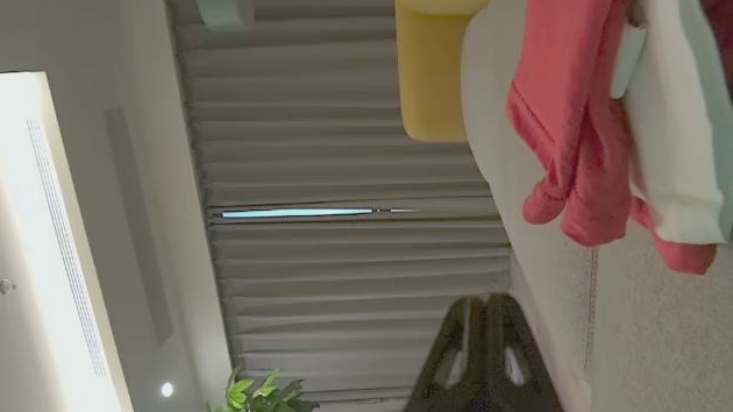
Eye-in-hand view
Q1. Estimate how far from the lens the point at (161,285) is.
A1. 407.9 centimeters from the camera.

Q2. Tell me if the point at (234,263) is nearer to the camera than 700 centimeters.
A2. yes

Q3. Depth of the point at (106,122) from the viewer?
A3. Around 361.4 centimeters.

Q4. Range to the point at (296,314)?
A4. 421.2 centimeters, roughly.

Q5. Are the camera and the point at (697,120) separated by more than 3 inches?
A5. yes

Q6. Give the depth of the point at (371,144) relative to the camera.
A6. 383.7 centimeters.

